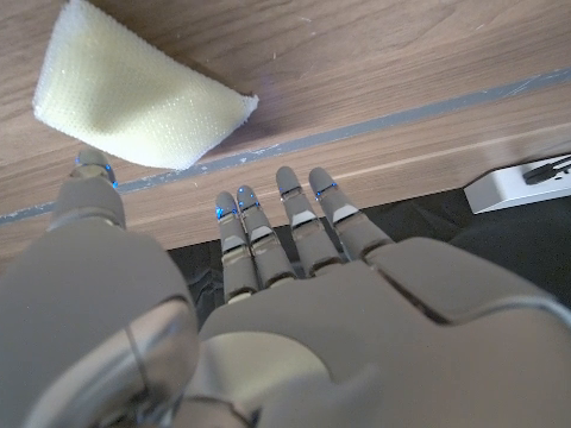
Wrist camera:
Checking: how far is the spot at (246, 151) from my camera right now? 232 millimeters.
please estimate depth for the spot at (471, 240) 469 millimeters.
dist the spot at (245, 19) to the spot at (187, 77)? 37 millimeters.
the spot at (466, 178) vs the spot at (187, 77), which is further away The spot at (466, 178).
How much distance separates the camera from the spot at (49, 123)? 120 millimeters.
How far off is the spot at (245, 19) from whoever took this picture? 126 millimeters.
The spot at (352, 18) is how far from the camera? 143 millimeters.
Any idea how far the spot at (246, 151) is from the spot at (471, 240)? 411 millimeters.
